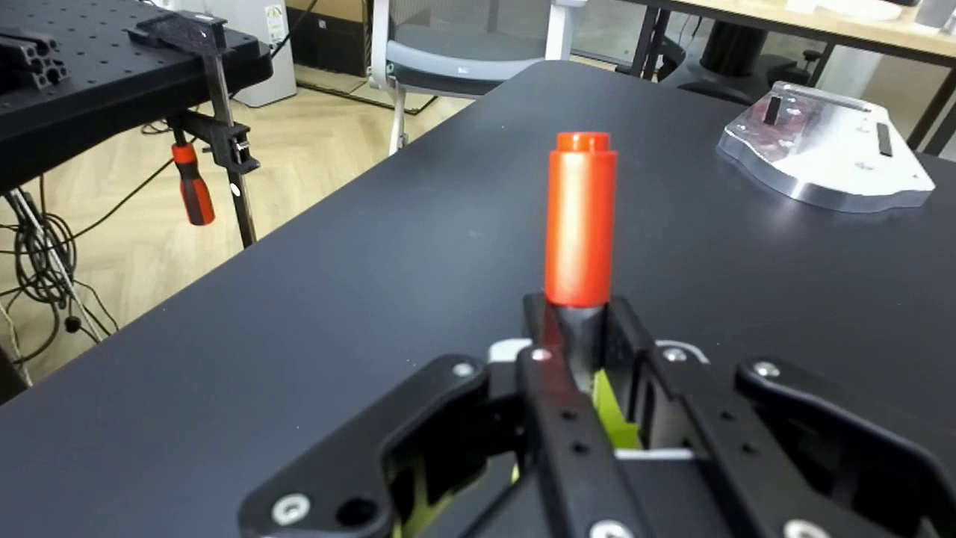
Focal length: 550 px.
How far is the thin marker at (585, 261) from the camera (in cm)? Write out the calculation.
Physical size: about 1.9 cm
Endpoints: (545, 260), (611, 263)
Size in the image = sqrt((611 - 545)^2 + (263 - 260)^2) = 66 px
Depth = focal length * physical size / size in the image = 550 * 1.9 / 66 = 15.8 cm
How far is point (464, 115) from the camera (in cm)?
55.8
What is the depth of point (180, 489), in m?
0.235
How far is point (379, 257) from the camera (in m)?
0.369
